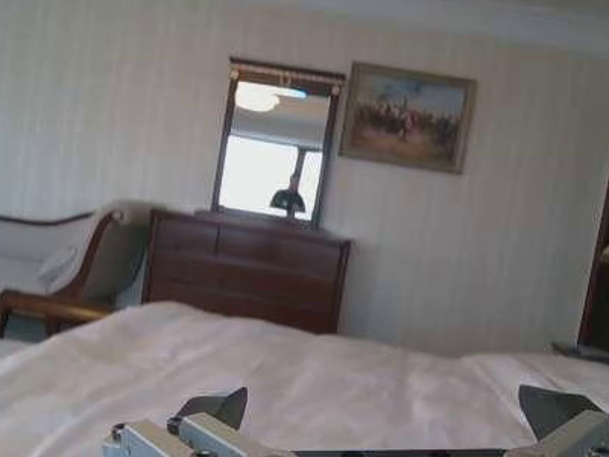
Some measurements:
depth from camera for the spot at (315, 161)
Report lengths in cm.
372 centimeters
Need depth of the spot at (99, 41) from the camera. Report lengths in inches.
151 inches
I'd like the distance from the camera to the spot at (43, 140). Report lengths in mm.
3891 millimeters
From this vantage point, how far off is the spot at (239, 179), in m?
3.76 meters
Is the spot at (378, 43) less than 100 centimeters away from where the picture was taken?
no
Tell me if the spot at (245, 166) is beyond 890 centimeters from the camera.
no
